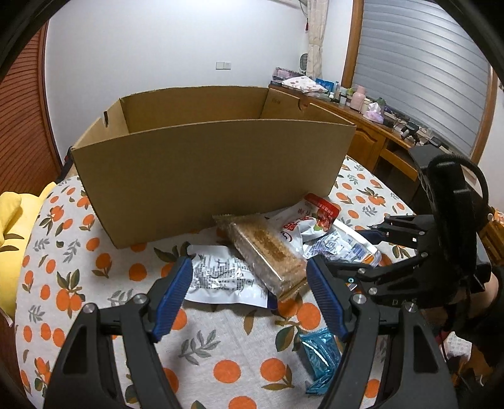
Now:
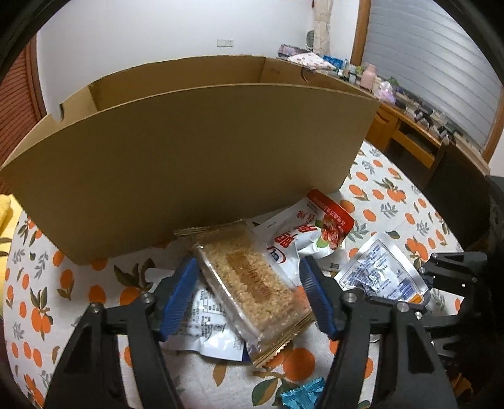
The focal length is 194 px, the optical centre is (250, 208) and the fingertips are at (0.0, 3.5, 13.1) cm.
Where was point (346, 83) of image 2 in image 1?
[337, 107]
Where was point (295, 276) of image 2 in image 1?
[301, 249]
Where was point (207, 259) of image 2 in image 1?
[240, 231]
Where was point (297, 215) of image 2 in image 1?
[298, 211]
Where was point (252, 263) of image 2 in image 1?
[269, 238]
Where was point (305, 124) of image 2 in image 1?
[303, 146]
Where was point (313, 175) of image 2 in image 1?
[308, 182]
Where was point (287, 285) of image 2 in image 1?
[295, 255]
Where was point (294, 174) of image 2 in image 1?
[296, 180]
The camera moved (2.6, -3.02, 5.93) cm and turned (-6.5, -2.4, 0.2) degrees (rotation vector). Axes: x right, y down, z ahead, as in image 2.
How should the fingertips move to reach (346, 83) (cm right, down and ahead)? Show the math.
Match in image 1: (337, 107)
Lens distortion: too large to triangulate
Depth ≈ 15.7 cm
Right of the camera ≈ 10.4 cm
Down from the camera ≈ -13.5 cm
Offset = (right, down, depth) - fingertips = (10.4, -13.5, 15.7) - (0.0, 3.5, 13.1) = (10.4, -17.0, 2.6) cm
Would the fingertips close on that exact spot? no
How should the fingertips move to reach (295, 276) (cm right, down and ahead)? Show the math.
Match in image 1: (301, 249)
Lens distortion: small
Without the rotation = (301, 249) rotated by (6.5, 2.4, -0.2) degrees = (309, 227)
Parallax in y = 227 - 276 = -49 px
Pixels from centre = 227 - 208 = 19 px
Depth = (focal length * move down - pixels from centre * move ahead) / parallax = (194 * (-3.02) - 19 * 5.93) / (-49) = (-585.88 - 112.67) / (-49) = -698.55 / (-49) = 14.3 cm
Right of the camera ≈ 3.6 cm
Down from the camera ≈ 5.4 cm
Offset = (right, down, depth) - fingertips = (3.6, 5.4, 14.3) - (0.0, 3.5, 13.1) = (3.6, 1.9, 1.2) cm
Would the fingertips close on that exact spot? no
